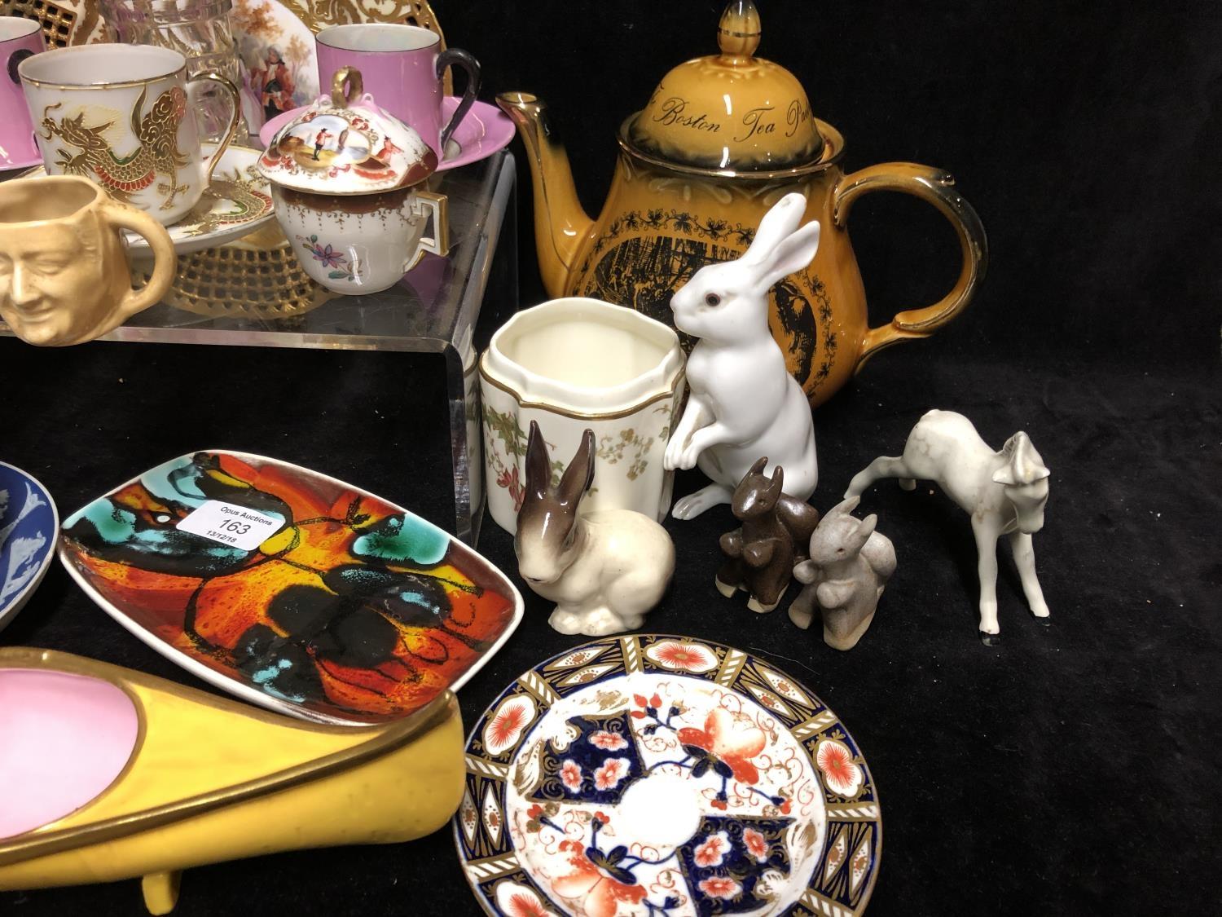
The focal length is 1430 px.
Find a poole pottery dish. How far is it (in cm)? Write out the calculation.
Position in the image: (291, 586)
Edges: (63, 523), (500, 645)
Span in the image = √((500 - 63)² + (645 - 523)²) = 454 px
Actual span ≈ 17.9 cm
Depth = focal length × actual span / span in the image = 1430 × 17.9 / 454 = 56.4 cm
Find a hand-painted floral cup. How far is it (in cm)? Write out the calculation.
Position in the image: (579, 395)
Edges: (552, 300), (613, 508)
Span in the image = √((613 - 552)² + (508 - 300)²) = 217 px
Actual span ≈ 8.9 cm
Depth = focal length × actual span / span in the image = 1430 × 8.9 / 217 = 58.6 cm
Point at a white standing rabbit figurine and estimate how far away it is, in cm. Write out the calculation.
Position in the image: (743, 369)
Edges: (728, 501), (784, 196)
Span in the image = √((784 - 728)² + (501 - 196)²) = 310 px
Actual span ≈ 12.3 cm
Depth = focal length × actual span / span in the image = 1430 × 12.3 / 310 = 56.7 cm
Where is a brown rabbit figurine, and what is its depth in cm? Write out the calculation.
Position in the image: (586, 548)
Edges: (530, 423), (635, 626)
Span in the image = √((635 - 530)² + (626 - 423)²) = 229 px
Actual span ≈ 8.7 cm
Depth = focal length × actual span / span in the image = 1430 × 8.7 / 229 = 54.3 cm
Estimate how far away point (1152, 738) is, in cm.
54.8
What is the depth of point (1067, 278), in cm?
77.1
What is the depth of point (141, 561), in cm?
57.4
